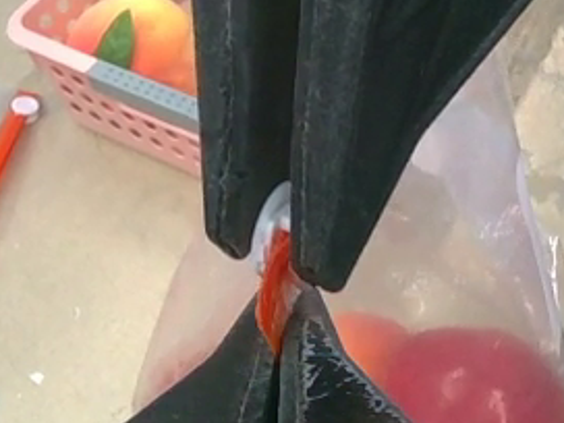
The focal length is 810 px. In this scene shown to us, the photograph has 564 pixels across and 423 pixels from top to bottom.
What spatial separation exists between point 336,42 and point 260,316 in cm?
4.2

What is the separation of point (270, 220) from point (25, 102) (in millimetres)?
417

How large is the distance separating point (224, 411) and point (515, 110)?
1.359 feet

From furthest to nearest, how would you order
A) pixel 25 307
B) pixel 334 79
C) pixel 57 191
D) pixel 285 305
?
1. pixel 57 191
2. pixel 25 307
3. pixel 285 305
4. pixel 334 79

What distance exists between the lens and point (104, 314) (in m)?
0.419

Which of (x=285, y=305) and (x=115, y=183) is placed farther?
(x=115, y=183)

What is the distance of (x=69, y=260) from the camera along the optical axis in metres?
0.440

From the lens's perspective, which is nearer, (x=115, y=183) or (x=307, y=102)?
(x=307, y=102)

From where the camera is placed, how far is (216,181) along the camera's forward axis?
4.56 inches

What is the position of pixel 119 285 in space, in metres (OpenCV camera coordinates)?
(-0.084, 0.038, 0.428)

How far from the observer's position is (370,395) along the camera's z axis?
0.094 m

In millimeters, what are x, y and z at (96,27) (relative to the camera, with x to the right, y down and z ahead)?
(-99, -98, 433)

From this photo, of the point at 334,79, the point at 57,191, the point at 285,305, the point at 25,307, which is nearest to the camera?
the point at 334,79

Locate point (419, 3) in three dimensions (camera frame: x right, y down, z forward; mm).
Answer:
(19, -28, 108)

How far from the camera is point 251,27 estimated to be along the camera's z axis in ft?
0.348

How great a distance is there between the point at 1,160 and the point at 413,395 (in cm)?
30.4

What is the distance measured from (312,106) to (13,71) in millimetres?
469

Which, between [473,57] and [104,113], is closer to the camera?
[473,57]

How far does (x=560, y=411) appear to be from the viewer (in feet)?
0.900

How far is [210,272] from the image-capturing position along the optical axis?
0.421 m

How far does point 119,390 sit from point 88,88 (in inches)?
6.37

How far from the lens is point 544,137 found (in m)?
0.456

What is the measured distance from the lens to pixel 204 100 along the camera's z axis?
4.47 inches
